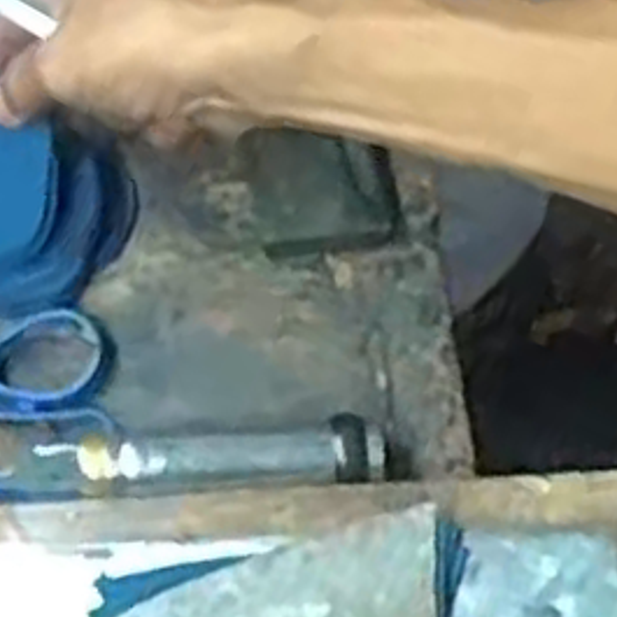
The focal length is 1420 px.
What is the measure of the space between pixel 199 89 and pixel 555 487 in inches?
7.05

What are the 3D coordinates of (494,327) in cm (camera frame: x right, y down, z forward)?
(19.3, 1.8, 149.6)

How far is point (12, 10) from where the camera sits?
50.2cm

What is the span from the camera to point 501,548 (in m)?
0.481

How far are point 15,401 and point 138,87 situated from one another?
13.9 centimetres

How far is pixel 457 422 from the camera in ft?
1.771

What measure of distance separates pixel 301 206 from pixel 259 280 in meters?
0.034

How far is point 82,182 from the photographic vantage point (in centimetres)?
55.6

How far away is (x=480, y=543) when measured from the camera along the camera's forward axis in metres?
0.482

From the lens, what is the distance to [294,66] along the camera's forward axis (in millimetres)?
444

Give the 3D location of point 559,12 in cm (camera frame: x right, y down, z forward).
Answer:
(7.4, -8.7, 41.4)

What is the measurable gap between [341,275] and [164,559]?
14.0 centimetres

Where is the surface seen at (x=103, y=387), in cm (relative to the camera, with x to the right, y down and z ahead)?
(-7.8, 3.0, 54.5)

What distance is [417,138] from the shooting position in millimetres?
446

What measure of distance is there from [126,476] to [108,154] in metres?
0.142

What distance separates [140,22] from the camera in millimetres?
457

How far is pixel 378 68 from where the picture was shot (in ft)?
1.427

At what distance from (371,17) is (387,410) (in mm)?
168
